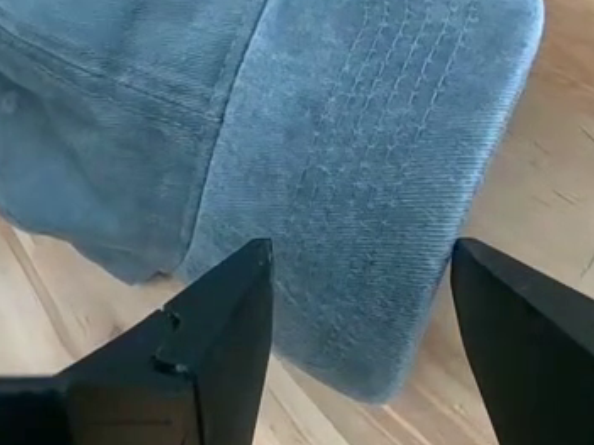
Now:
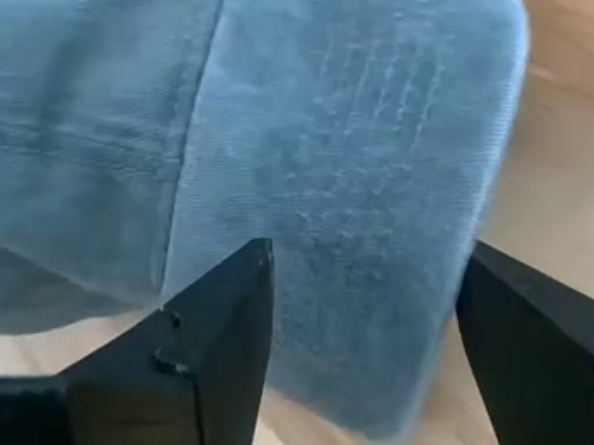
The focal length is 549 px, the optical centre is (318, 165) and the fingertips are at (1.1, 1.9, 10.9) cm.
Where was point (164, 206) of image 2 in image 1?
[201, 160]
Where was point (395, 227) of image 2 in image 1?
[404, 179]
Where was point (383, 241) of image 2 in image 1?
[392, 192]
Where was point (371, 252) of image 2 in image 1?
[381, 202]
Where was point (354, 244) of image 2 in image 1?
[367, 193]
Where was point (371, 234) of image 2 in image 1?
[383, 186]
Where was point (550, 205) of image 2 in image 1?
[516, 165]
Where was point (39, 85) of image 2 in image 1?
[108, 37]
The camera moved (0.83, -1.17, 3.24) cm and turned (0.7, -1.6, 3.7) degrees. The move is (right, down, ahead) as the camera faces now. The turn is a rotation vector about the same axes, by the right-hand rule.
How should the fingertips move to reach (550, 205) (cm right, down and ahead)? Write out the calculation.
Match in image 1: (516, 165)
Lens distortion: small
With the camera's turn undone = (516, 165) rotated by (-0.7, 1.6, -3.7) degrees = (533, 158)
Parallax in y = 158 - 205 = -47 px
Pixels from centre = 158 - 165 = -7 px
Depth = (focal length * move down - pixels from centre * move ahead) / parallax = (549 * (-1.17) - (-7) * 3.24) / (-47) = (-642.33 - (-22.68)) / (-47) = -619.65 / (-47) = 13.2 cm
Right of the camera = (x - centre x) * depth / focal length = (550 - 318) * 13.2 / 549 = 5.6 cm
Down from the camera = (y - centre y) * depth / focal length = (205 - 165) * 13.2 / 549 = 1.0 cm
Offset = (right, down, depth) - fingertips = (5.6, 1.0, 13.2) - (1.1, 1.9, 10.9) = (4.5, -0.9, 2.3) cm
Would the fingertips close on that exact spot? no
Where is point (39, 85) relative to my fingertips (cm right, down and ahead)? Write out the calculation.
Match in image 1: (108, 37)
Lens distortion: small
With the camera's turn undone = (108, 37) rotated by (-0.7, 1.6, -3.7) degrees = (118, 58)
Parallax in x = 118 - 39 = 79 px
Pixels from centre = 118 - 318 = -200 px
Depth = (focal length * move right - pixels from centre * move ahead) / parallax = (549 * 0.83 - (-200) * 3.24) / 79 = (455.67 - (-648)) / 79 = 1103.67 / 79 = 14.0 cm
Right of the camera = (x - centre x) * depth / focal length = (39 - 318) * 14.0 / 549 = -7.1 cm
Down from the camera = (y - centre y) * depth / focal length = (85 - 165) * 14.0 / 549 = -2.0 cm
Offset = (right, down, depth) - fingertips = (-7.1, -2.0, 14.0) - (1.1, 1.9, 10.9) = (-8.2, -3.9, 3.1) cm
Would the fingertips close on that exact spot? no
